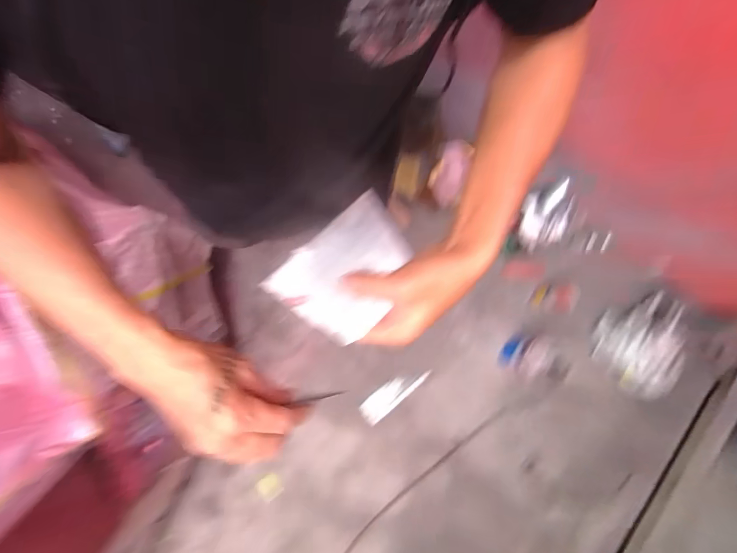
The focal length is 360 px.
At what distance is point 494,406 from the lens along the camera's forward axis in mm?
1352

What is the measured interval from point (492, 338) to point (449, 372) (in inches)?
8.34

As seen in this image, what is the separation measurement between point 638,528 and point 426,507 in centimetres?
80.0

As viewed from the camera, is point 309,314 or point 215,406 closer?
point 215,406

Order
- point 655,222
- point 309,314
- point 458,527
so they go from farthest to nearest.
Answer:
point 655,222
point 458,527
point 309,314

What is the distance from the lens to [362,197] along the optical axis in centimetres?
36.4

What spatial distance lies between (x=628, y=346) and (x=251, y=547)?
5.048ft

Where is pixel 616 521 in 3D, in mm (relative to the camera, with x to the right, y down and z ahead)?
(902, 898, 1414)

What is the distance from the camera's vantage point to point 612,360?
4.551 feet

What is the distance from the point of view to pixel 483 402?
136.5 centimetres

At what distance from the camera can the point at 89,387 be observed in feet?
1.997

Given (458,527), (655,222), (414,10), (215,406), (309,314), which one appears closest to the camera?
(414,10)

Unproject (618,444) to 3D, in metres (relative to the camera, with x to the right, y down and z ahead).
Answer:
(0.914, 0.617, 1.415)

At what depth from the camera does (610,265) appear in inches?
60.59

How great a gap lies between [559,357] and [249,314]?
1.109 m

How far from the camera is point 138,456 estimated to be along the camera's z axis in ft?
2.115

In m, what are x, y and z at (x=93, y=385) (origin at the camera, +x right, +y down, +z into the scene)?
(-0.489, 0.192, 0.614)

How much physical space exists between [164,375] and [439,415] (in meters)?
1.266

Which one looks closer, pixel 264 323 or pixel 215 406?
pixel 215 406

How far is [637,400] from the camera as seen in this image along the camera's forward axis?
1.430 meters

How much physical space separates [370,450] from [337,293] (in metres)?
1.185

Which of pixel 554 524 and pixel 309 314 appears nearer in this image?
pixel 309 314

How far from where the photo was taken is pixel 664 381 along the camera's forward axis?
51.85 inches
